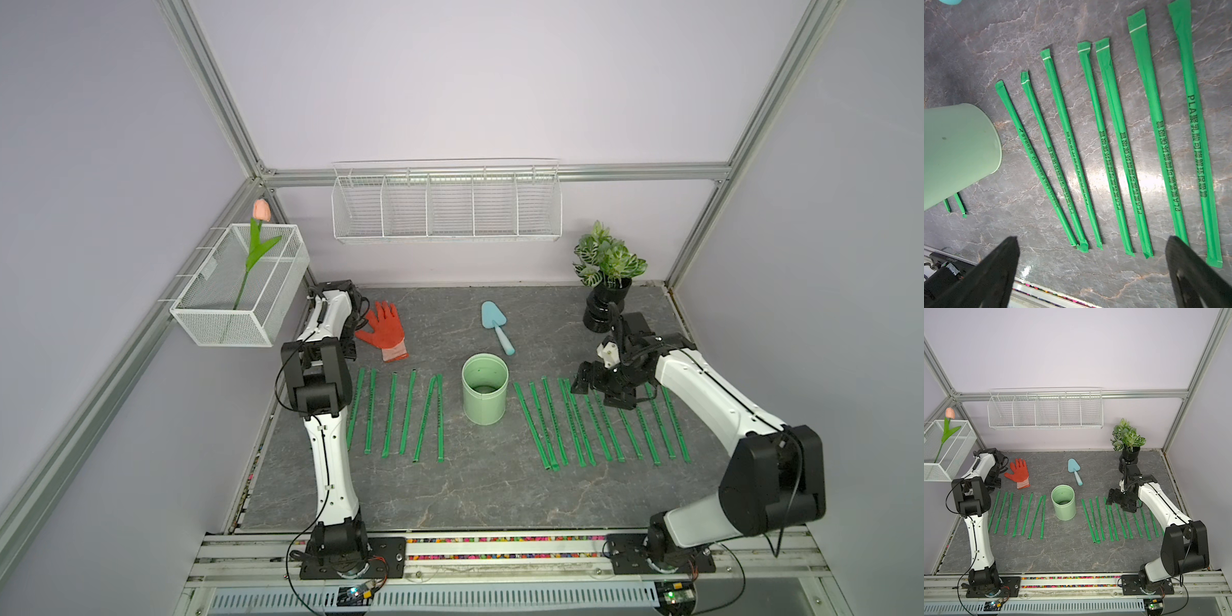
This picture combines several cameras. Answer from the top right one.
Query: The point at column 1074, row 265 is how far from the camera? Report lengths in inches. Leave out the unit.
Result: 11.0
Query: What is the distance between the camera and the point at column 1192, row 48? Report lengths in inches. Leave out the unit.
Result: 5.0
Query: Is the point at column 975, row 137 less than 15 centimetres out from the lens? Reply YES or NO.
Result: NO
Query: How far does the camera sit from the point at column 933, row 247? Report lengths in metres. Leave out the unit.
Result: 0.524
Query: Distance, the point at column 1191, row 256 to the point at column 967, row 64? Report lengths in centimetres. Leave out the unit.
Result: 29.0
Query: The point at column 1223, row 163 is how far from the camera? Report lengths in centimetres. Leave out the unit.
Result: 14.3
